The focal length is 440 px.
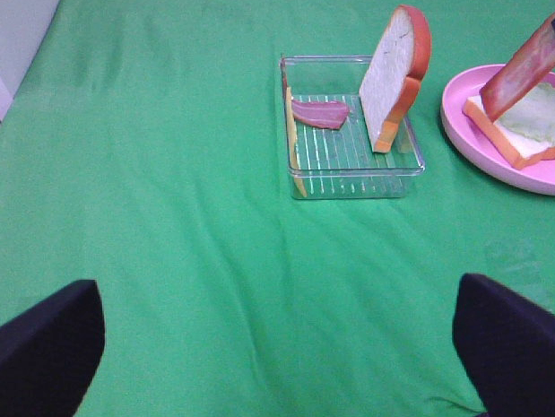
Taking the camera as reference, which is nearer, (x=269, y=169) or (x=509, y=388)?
(x=509, y=388)

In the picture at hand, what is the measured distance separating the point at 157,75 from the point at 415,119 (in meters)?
0.34

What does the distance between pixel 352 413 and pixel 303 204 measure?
19.7cm

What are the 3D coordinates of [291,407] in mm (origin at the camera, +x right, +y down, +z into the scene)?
(11, 147, 335)

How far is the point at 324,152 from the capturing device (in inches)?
19.75

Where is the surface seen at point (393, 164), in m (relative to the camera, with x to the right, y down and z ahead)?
(0.129, -0.049, 0.491)

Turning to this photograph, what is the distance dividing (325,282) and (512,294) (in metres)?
0.30

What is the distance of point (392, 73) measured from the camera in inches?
18.07

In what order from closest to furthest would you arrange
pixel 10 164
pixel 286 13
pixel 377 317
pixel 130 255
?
pixel 377 317
pixel 130 255
pixel 10 164
pixel 286 13

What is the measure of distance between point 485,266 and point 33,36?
2.040 ft

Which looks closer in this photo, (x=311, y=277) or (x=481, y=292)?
(x=481, y=292)

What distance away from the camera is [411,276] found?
1.332 feet

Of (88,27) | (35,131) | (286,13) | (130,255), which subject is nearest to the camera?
(130,255)

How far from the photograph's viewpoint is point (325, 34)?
65.5 cm

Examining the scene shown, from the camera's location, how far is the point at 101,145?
496 millimetres

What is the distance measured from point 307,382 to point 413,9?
1.184 ft

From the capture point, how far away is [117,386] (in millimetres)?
340

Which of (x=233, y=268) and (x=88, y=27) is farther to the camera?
(x=88, y=27)

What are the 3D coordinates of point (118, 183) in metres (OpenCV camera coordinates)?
(-0.165, -0.026, 0.463)

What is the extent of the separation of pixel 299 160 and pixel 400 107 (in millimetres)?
120

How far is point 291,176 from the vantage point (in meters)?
0.44

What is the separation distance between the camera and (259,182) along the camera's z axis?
47.0 centimetres

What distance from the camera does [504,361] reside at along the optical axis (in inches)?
3.96
